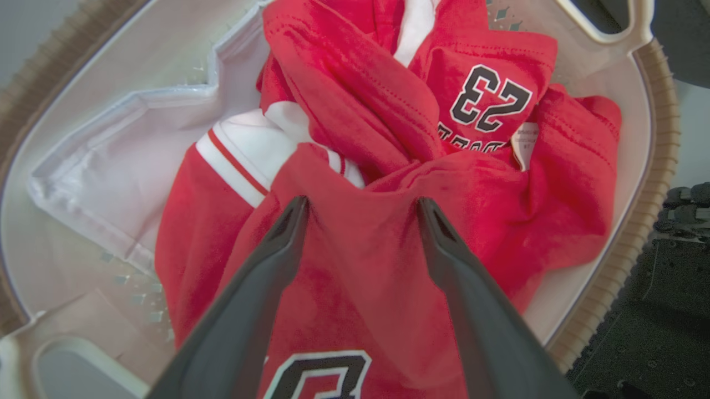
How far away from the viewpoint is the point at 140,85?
0.407ft

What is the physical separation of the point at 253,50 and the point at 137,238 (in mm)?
126

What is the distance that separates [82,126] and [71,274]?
0.06 meters

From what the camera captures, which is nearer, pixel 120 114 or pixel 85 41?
pixel 85 41

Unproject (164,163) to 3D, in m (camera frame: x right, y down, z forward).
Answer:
(-0.106, -0.016, 0.150)

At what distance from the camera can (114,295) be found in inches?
5.01

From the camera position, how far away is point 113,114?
119 millimetres

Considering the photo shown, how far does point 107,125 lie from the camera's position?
0.12 metres

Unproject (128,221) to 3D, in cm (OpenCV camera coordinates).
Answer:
(-11.7, 1.5, 13.7)

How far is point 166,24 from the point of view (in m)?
0.12

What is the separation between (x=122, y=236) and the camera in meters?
0.14

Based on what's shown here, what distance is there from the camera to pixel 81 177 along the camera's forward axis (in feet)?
0.37

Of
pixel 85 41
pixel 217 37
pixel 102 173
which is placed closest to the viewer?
pixel 85 41

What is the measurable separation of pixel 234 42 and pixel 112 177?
0.310 ft

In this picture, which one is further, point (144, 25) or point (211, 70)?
point (211, 70)

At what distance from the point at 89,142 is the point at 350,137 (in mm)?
113

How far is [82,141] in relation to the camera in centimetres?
11.1

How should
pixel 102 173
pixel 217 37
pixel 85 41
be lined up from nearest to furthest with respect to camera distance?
pixel 85 41 → pixel 102 173 → pixel 217 37

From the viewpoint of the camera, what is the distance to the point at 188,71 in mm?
137

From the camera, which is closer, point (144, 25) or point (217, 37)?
point (144, 25)

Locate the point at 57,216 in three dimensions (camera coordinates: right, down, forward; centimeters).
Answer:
(-12.2, 1.0, 10.6)

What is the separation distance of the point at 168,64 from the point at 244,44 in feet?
0.15
